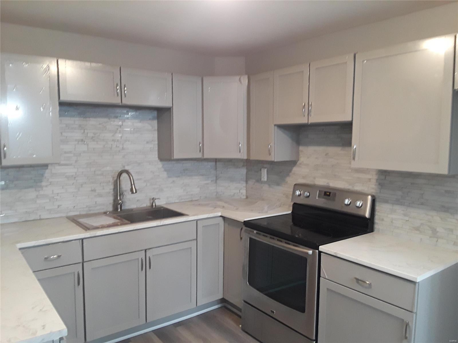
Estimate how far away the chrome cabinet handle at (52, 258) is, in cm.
241.7
